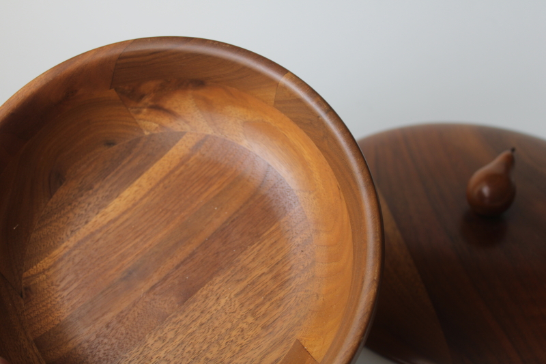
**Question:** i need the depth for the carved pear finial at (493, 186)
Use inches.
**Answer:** Roughly 17.9 inches from the viewpoint.

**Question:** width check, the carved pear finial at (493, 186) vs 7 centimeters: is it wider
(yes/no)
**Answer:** No.

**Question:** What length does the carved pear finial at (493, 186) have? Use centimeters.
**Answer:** Somewhere around 5.2 centimeters.

